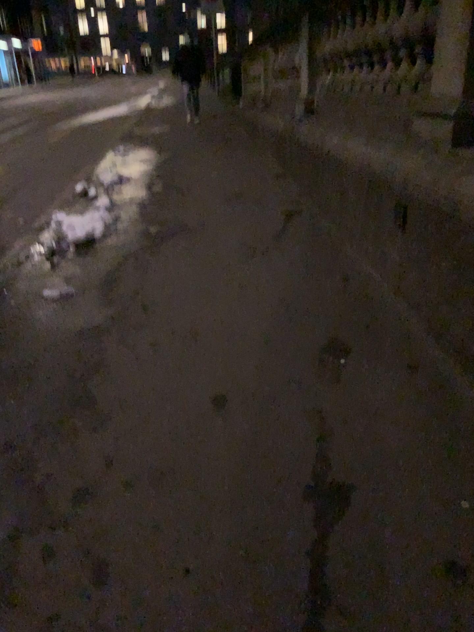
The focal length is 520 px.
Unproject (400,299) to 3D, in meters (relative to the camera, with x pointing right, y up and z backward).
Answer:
(0.84, 0.05, -2.69)

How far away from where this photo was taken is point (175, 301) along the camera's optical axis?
290 centimetres

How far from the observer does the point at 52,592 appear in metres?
1.40

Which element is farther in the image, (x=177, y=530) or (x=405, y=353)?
(x=405, y=353)

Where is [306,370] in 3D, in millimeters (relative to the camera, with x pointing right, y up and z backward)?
(308, -268, -2295)

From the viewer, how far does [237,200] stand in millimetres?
4547

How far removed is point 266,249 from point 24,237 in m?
1.89

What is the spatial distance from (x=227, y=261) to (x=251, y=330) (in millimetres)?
952

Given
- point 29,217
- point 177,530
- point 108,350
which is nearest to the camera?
point 177,530

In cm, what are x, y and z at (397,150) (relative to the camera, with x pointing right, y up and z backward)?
(85, 84, -276)

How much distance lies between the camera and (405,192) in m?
2.49

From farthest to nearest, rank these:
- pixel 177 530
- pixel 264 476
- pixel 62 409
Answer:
pixel 62 409, pixel 264 476, pixel 177 530

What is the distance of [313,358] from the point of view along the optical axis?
239 centimetres

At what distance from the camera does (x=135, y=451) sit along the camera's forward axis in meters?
1.91

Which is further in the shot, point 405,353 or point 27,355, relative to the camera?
point 27,355

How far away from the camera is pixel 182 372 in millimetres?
2350

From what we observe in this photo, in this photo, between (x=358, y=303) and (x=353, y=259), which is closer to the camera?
(x=358, y=303)

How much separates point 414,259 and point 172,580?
1.68m

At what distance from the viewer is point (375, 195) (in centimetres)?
291

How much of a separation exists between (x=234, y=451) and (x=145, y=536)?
43 centimetres

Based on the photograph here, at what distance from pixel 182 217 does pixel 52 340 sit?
188cm

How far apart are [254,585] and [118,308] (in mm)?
1855

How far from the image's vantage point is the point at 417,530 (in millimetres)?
1505
